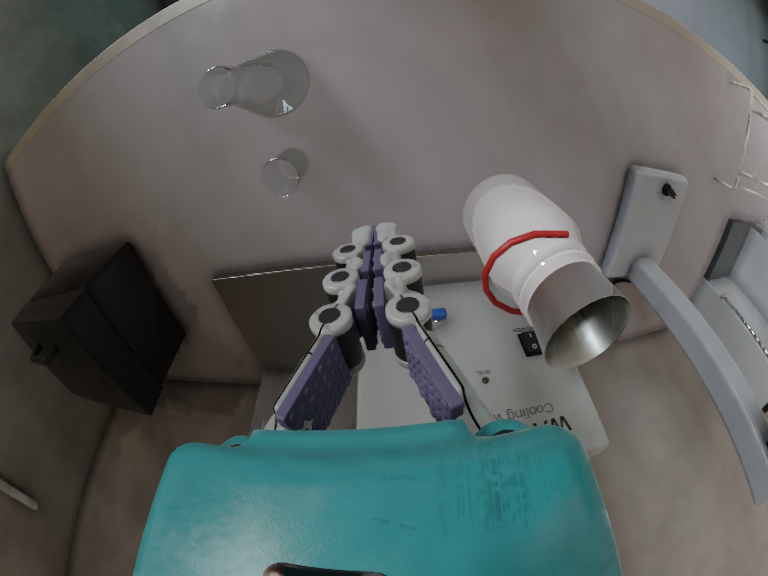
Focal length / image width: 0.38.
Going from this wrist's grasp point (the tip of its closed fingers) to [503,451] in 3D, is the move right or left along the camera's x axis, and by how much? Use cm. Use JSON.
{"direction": "right", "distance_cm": 2.1}

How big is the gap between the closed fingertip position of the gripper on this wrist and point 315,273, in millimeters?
279

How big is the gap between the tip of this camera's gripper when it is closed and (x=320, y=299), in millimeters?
311

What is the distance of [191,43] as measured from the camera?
205mm

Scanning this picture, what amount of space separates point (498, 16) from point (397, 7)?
114mm

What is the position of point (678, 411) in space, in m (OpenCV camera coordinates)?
(0.701, 0.294, 0.391)

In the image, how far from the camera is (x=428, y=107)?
285 mm

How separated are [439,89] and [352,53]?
105mm

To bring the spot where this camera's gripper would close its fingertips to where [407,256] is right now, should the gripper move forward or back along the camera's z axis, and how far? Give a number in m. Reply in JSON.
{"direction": "back", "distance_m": 0.020}

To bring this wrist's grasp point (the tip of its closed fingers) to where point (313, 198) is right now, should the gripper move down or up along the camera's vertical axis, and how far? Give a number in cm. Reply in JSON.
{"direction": "up", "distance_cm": 9.9}

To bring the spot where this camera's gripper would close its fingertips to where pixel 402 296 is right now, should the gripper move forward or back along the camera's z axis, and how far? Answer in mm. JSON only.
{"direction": "back", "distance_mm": 52}

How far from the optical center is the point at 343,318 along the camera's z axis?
0.092 m

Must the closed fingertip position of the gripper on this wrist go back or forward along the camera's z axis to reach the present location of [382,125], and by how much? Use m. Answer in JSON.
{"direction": "forward", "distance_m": 0.150}

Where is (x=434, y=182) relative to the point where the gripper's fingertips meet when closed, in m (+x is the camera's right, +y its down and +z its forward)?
(0.067, -0.116, 0.197)

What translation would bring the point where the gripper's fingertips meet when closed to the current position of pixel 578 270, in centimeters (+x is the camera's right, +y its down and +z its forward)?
(15.6, 0.2, 4.4)

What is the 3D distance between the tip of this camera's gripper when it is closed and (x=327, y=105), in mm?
239

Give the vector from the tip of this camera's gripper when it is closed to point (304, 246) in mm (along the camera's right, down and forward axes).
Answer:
(-109, -43, 250)

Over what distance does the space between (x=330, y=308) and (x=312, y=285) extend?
339mm

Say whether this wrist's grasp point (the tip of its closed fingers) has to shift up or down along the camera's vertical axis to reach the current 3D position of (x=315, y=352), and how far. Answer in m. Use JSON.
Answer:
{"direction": "down", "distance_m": 0.035}

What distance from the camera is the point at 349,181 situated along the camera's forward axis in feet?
1.123
